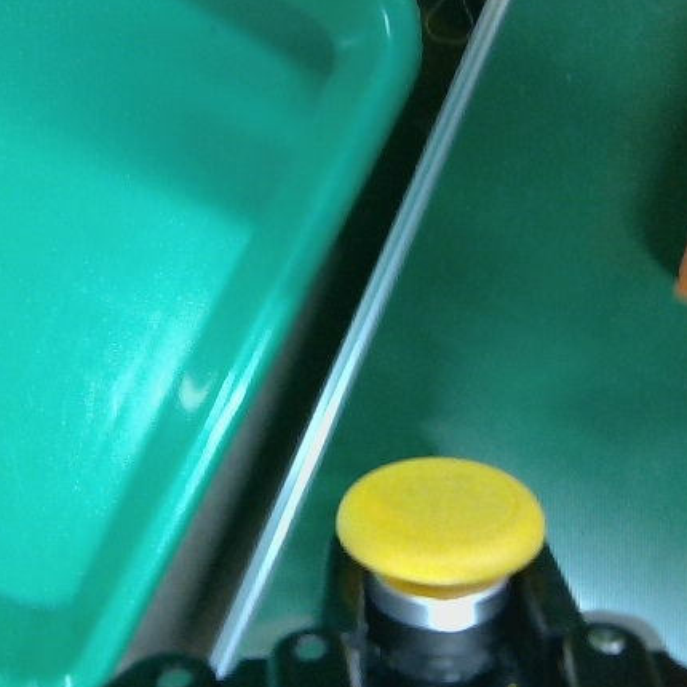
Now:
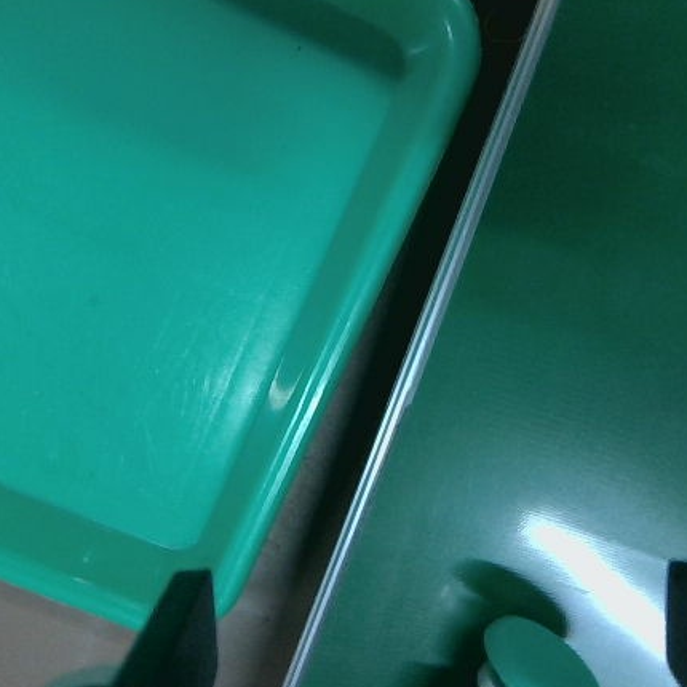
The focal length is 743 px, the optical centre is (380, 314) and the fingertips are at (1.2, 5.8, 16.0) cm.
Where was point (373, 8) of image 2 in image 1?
out of view
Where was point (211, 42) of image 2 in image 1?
[110, 14]
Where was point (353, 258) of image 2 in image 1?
[266, 277]
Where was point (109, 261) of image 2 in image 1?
out of view
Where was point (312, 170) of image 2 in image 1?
[223, 171]
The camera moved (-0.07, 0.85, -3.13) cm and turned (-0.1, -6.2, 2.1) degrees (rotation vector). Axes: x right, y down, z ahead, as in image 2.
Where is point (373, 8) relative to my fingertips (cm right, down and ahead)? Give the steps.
Match in image 1: out of view, so can't triangulate
Depth by eye ≈ 23.8 cm
Right of the camera = (x - centre x) · depth / focal length = (373 - 380) · 23.8 / 743 = -0.2 cm
Down from the camera = (y - centre y) · depth / focal length = (8 - 314) · 23.8 / 743 = -9.8 cm
Offset = (right, down, depth) - fingertips = (-0.2, -9.8, 23.8) - (1.2, 5.8, 16.0) = (-1.4, -15.6, 7.8) cm
Between the fingers? no
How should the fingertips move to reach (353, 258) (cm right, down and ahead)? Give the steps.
Match in image 1: (266, 277)
Lens distortion: small
Without the rotation = (266, 277) rotated by (0.1, 6.2, -2.1) degrees = (346, 279)
Shift in y = 279 - 258 = 21 px
Pixels from centre = 279 - 314 = -35 px
Depth = (focal length · move down - pixels from centre · move ahead) / shift = (743 · 0.85 - (-35) · (-3.13)) / 21 = (631.55 - 109.55) / 21 = 522 / 21 = 24.9 cm
Right of the camera = (x - centre x) · depth / focal length = (353 - 380) · 24.9 / 743 = -0.9 cm
Down from the camera = (y - centre y) · depth / focal length = (258 - 314) · 24.9 / 743 = -1.9 cm
Offset = (right, down, depth) - fingertips = (-0.9, -1.9, 24.9) - (1.2, 5.8, 16.0) = (-2.1, -7.7, 8.9) cm
Between the fingers? no
